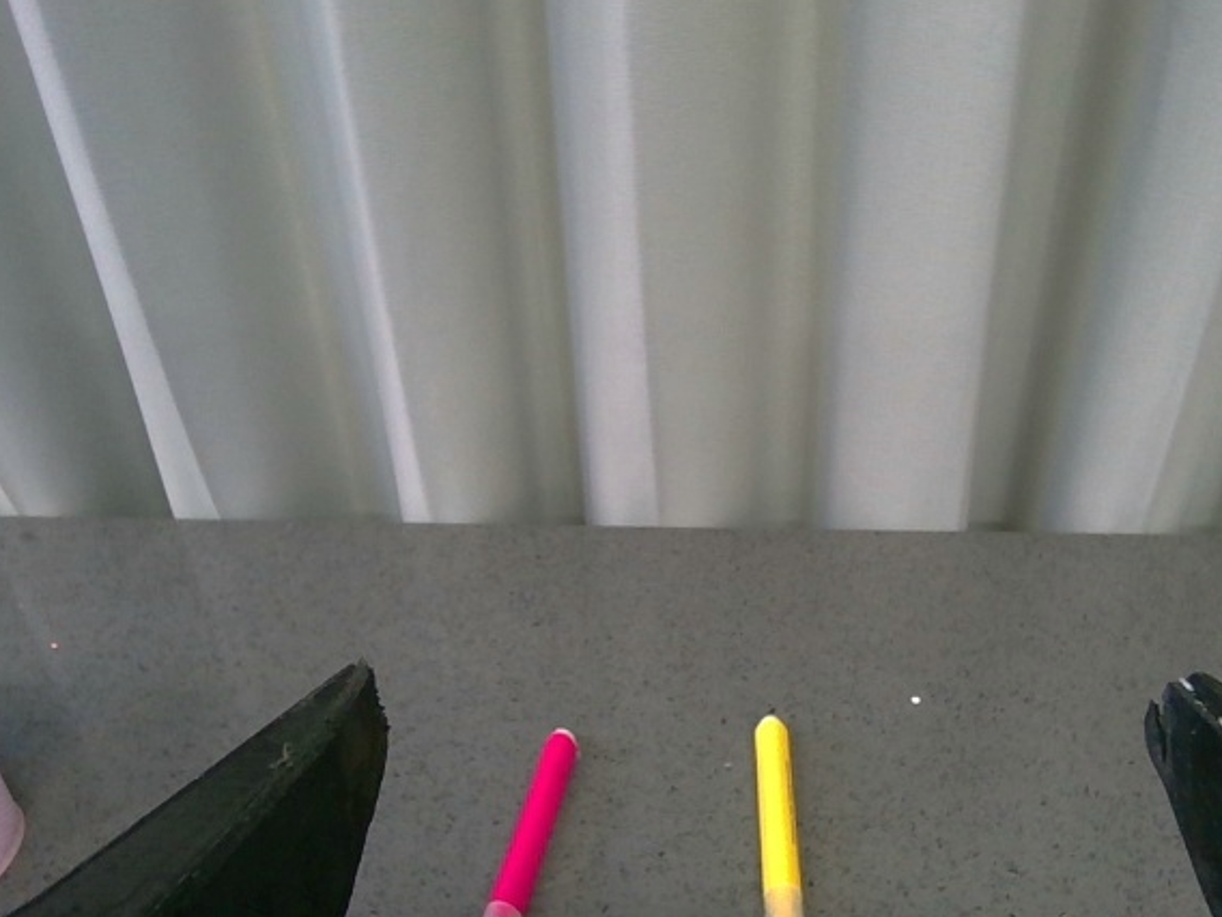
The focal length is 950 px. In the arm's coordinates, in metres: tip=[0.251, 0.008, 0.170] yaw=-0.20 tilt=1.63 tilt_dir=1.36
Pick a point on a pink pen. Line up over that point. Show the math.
Pink pen: at (504, 915)
Going straight down, the gripper lands: below the picture
Error right in the picture ≈ -0.086 m
Error up in the picture ≈ 0.171 m
Picture right, in the arm's axes = (cos(yaw), sin(yaw)) = (cos(-0.20), sin(-0.20)) = (0.980, -0.199)
Picture up, in the arm's axes = (-sin(yaw), cos(yaw)) = (0.199, 0.980)
Move = error right × picture right + error up × picture up = -0.086 × (0.980, -0.199) + 0.171 × (0.199, 0.980) = (-0.050, 0.185) m
Target = tip + move = (0.251, 0.008) + (-0.050, 0.185) = (0.201, 0.193) m
Length of the move = √((-0.050)² + 0.185²) = 0.192 m
Lined up already (within 0.02 m)? 0.192 ≥ 0.02, so no
